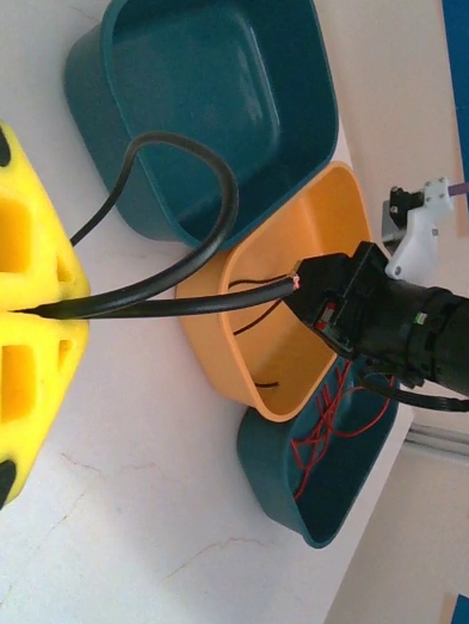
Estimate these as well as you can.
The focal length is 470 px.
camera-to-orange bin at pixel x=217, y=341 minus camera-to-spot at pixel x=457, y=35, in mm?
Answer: -113mm
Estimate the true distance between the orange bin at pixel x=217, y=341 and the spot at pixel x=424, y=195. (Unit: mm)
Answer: 179mm
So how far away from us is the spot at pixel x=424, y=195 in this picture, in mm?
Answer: 321mm
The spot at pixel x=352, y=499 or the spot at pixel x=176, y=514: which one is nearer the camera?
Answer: the spot at pixel x=176, y=514
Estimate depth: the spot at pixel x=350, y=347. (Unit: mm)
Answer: 318mm
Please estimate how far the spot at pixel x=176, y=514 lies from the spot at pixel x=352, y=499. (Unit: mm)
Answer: 209mm
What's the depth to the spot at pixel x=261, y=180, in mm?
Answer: 413mm
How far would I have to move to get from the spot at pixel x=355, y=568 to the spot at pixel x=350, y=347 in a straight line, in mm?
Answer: 553mm
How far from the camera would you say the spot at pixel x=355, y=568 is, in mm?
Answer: 716mm
